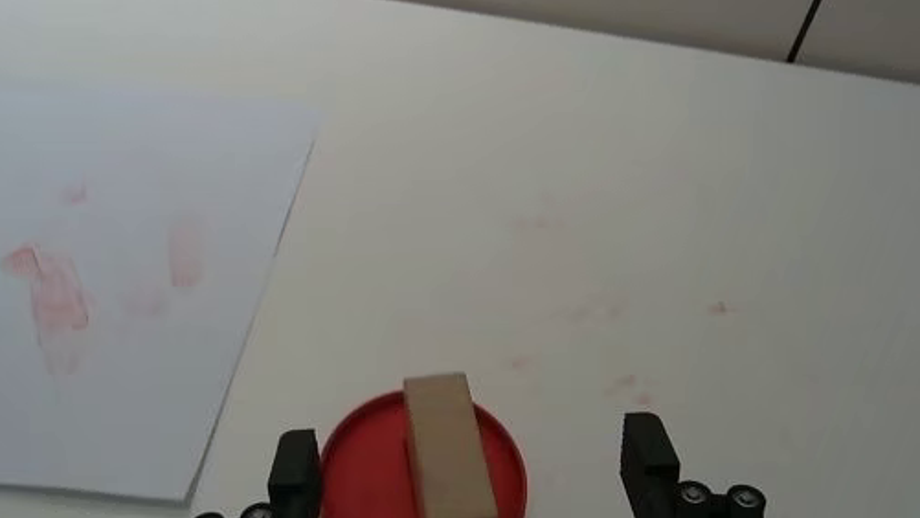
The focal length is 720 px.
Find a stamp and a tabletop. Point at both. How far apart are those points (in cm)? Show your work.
Stamp: pixel (448, 471), depth ≈ 20.5 cm
Tabletop: pixel (566, 258), depth ≈ 31.5 cm
Difference across the image ≈ 7.8 cm
Depth difference = 31.5 - 20.5 = 11.0 cm
Straight-line distance = √(difference across the image² + depth difference²) = √(7.8² + 11.0²) = 13.5 cm
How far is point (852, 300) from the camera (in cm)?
31.8
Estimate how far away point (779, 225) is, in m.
0.34
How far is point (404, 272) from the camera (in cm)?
30.0
